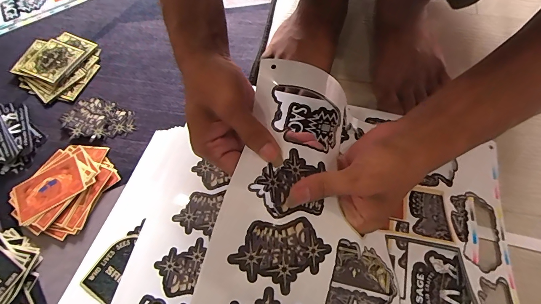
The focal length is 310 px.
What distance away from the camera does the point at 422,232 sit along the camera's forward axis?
317 mm

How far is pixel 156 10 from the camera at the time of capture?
50.6 cm

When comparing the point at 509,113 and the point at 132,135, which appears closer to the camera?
the point at 509,113

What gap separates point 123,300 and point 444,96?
1.124 ft

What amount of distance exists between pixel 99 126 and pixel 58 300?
205mm

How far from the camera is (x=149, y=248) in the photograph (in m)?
0.316

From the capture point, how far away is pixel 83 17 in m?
0.511

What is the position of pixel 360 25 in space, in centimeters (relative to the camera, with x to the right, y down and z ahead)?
(14.2, -20.1, 49.7)

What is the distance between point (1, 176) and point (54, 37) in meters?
0.237

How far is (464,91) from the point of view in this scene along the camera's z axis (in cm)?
25.8

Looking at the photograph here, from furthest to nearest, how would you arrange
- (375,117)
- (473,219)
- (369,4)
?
(369,4) → (375,117) → (473,219)

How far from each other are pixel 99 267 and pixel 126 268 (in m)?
0.029

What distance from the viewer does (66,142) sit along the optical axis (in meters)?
0.405

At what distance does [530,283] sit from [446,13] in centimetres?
37.6

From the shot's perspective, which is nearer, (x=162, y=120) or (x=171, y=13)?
(x=171, y=13)

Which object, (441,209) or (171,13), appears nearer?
(171,13)

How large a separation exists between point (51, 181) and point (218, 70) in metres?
0.266

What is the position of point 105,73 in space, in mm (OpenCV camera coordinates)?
(-241, -115, 454)

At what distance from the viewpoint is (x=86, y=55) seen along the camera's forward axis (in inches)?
18.22

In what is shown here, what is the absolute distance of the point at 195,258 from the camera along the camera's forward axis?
309 mm

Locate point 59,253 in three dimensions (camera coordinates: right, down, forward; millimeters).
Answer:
(-234, 112, 347)

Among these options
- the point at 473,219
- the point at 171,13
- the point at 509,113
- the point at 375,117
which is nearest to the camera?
the point at 509,113

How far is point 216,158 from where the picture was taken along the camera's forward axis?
0.881 feet
